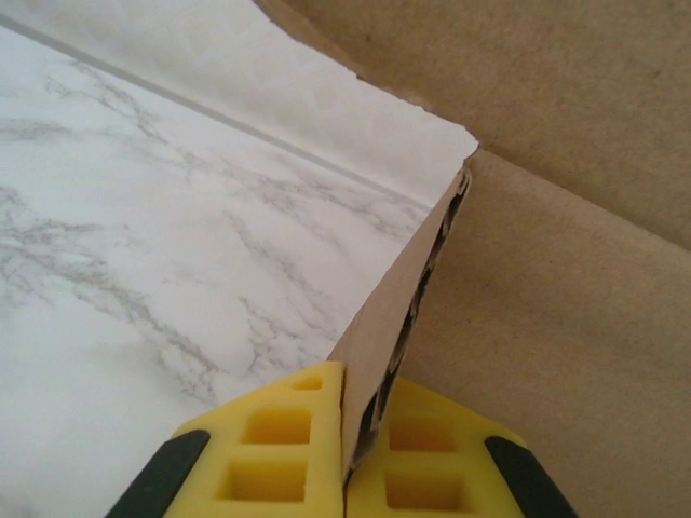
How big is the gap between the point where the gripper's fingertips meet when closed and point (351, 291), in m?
0.235

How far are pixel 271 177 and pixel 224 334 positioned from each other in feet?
0.549

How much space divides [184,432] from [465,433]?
4.3 centimetres

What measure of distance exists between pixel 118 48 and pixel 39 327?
0.310 metres

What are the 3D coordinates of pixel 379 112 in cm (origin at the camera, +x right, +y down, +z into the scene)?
(3.5, -14.1, 41.2)

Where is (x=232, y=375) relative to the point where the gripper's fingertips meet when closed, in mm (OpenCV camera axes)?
(-67, 41, 156)

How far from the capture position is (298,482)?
5.8 centimetres

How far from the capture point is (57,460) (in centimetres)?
19.3

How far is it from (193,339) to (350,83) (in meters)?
0.273

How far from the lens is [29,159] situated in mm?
294

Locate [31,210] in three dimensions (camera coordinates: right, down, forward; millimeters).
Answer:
(-201, -30, 269)

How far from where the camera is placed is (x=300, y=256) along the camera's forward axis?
334 mm

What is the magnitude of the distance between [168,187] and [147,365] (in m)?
0.149

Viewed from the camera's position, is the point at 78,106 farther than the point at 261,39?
No

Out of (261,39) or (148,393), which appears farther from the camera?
(261,39)

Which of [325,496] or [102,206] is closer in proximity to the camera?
[325,496]

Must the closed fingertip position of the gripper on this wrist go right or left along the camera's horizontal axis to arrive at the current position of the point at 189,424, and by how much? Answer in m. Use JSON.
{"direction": "left", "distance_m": 0.026}

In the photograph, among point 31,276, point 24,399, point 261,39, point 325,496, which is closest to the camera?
point 325,496

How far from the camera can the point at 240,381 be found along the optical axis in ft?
0.822

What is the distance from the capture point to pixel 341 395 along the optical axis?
0.077 meters

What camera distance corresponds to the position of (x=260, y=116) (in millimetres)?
433

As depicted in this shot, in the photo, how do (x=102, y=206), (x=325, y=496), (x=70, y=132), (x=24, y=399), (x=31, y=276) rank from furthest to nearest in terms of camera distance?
(x=70, y=132) > (x=102, y=206) > (x=31, y=276) > (x=24, y=399) > (x=325, y=496)

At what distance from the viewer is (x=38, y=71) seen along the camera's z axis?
0.354 meters

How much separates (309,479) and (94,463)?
196 mm

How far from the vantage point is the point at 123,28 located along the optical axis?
0.399m

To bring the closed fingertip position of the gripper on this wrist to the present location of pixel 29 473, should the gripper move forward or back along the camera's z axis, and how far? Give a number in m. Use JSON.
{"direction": "forward", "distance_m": 0.092}

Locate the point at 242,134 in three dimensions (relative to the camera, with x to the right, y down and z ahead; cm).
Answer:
(-9.8, -11.8, 40.7)
